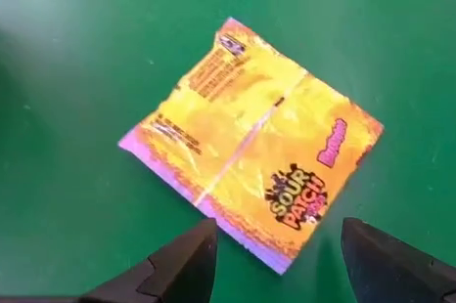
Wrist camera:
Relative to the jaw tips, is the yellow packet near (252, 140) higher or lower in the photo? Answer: higher
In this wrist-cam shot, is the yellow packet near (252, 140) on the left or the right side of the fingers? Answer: left
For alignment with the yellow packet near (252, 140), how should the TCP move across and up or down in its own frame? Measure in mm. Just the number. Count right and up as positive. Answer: [-11, 26]
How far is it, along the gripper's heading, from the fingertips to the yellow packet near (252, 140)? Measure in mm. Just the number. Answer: 30
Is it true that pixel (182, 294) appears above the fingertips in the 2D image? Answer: no
